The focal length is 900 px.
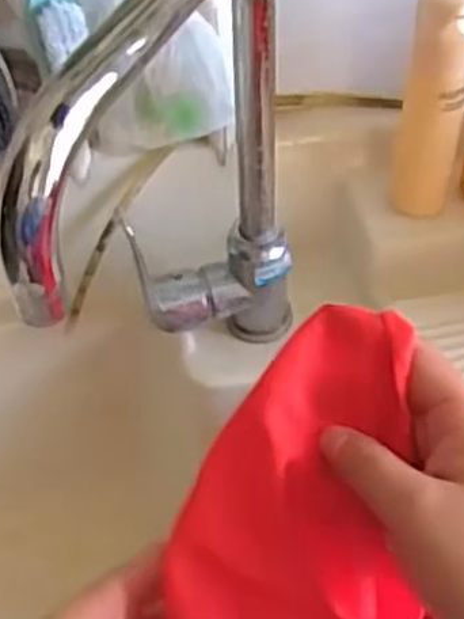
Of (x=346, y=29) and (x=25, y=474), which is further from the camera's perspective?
(x=25, y=474)

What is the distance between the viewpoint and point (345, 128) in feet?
2.26

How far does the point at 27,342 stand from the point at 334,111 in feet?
1.02

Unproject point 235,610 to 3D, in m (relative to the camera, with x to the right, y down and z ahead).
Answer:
(0.001, 0.109, 0.318)

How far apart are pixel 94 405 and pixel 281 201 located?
24.4 centimetres

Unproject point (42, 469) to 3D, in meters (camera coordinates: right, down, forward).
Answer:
(-0.161, 0.136, 0.768)

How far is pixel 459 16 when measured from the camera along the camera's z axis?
20.92 inches

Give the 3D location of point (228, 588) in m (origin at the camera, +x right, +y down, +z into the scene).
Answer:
(-0.001, 0.101, 0.320)

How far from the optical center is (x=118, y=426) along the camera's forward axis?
79.1 centimetres

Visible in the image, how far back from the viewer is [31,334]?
75.4 centimetres

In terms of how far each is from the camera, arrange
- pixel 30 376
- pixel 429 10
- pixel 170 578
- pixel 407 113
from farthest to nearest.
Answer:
pixel 30 376 → pixel 407 113 → pixel 429 10 → pixel 170 578

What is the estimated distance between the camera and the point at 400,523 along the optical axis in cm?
28.9

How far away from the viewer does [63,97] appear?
0.35 meters

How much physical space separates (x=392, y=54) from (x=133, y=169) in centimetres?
20.7

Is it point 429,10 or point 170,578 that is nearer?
point 170,578

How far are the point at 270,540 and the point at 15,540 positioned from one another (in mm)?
487

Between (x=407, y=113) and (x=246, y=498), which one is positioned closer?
(x=246, y=498)

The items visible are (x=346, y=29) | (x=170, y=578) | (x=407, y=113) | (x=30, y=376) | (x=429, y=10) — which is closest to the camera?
(x=170, y=578)

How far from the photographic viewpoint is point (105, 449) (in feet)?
2.58

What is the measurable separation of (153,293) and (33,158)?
27.5cm

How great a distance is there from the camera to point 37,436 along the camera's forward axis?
0.77 metres

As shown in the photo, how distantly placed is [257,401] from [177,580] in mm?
71

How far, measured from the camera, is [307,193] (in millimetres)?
700
